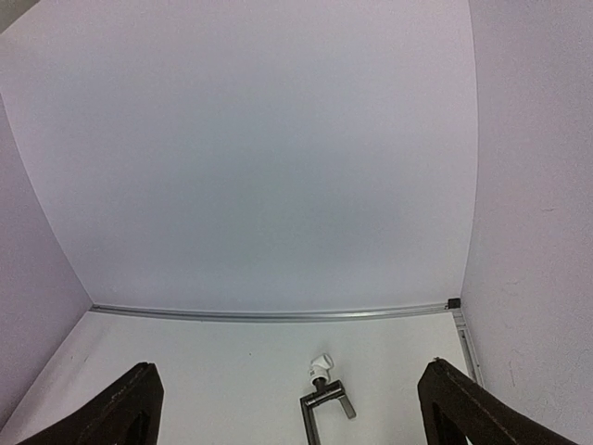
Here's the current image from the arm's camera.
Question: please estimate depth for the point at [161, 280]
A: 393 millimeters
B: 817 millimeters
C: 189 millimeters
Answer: B

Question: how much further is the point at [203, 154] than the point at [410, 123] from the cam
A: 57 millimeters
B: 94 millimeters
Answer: B

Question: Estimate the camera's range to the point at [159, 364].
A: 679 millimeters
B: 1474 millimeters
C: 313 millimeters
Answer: A

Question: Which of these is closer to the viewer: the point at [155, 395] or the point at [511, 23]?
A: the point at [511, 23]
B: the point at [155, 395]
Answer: B

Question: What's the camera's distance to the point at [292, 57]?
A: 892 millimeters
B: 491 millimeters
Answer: B

